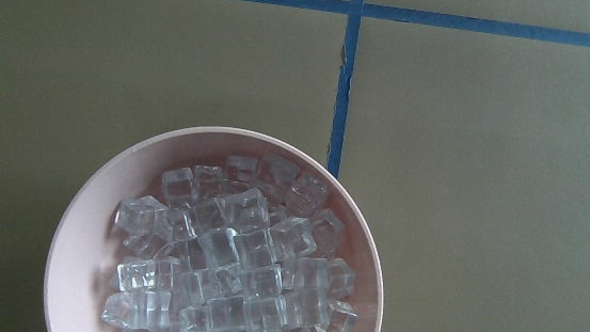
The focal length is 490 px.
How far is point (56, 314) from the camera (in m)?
0.298
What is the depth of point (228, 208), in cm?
33.2
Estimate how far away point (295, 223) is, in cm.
33.1
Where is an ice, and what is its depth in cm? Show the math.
Location: (292, 234)
Edge pixels: (287, 218), (297, 256)
Size in the image = √((297 − 287)² + (256 − 218)²) = 39 px
True size ≈ 2.7 cm
Depth = focal length × true size / size in the image = 490 × 2.7 / 39 = 33.9 cm
